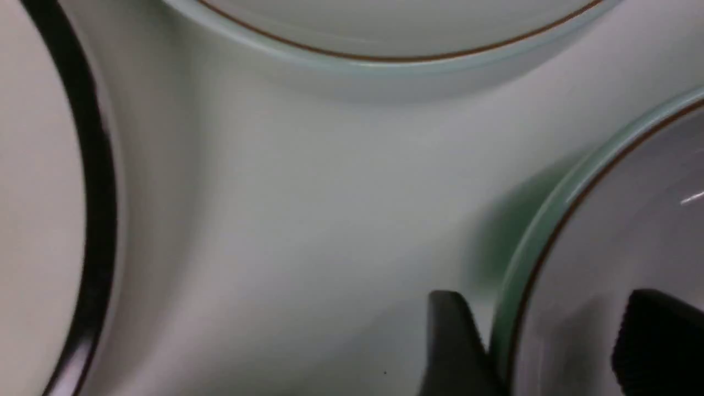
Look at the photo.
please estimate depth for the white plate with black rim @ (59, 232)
About 4.6 in from the camera.
